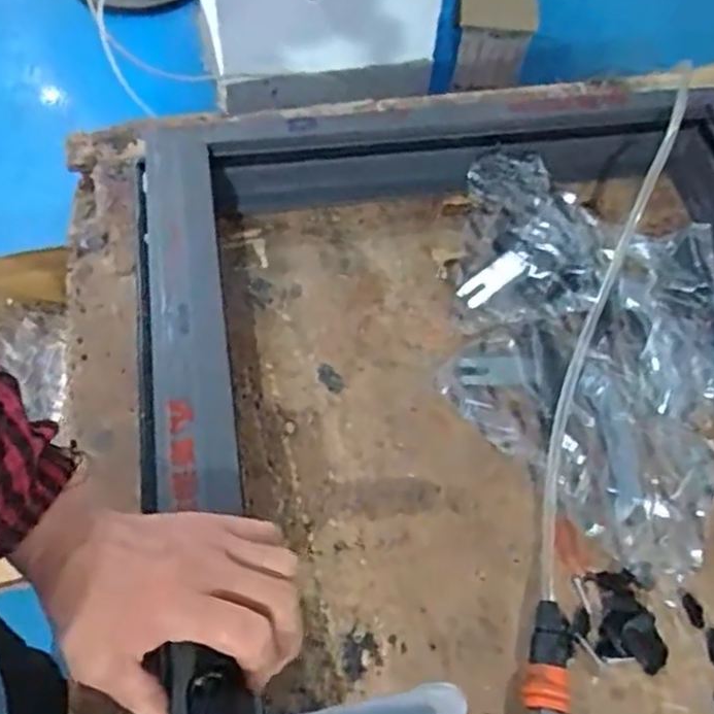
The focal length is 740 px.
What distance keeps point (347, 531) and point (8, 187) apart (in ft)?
6.938

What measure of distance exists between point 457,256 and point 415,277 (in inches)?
1.78

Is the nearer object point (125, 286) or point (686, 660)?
point (686, 660)

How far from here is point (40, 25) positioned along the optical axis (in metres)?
2.193

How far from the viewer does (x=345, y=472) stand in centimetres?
53.9

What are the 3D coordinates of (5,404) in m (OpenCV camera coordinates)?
(-0.180, 0.024, 0.374)

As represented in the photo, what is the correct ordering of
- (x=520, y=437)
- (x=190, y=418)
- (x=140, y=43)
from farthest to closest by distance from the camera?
(x=140, y=43) → (x=520, y=437) → (x=190, y=418)

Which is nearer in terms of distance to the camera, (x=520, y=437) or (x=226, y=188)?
(x=520, y=437)

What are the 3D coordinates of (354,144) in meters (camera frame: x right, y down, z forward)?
(-0.002, -0.186, 0.645)

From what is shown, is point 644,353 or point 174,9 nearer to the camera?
point 644,353

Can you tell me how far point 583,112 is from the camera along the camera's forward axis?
2.140 feet

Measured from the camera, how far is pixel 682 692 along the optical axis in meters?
0.472

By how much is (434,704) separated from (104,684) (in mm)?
166

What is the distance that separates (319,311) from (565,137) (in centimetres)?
28.1

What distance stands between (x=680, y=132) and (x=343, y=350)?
37.3 centimetres

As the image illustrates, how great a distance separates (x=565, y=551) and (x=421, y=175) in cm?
35.4

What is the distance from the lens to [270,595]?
0.382 metres

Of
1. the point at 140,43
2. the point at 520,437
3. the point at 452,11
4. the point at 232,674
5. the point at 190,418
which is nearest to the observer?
the point at 232,674

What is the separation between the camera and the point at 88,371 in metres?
0.567

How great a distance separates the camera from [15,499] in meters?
0.374

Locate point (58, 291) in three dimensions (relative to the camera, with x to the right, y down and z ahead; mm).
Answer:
(-569, -126, 1388)

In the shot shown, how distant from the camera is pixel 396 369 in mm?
587

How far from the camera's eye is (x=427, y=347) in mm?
606
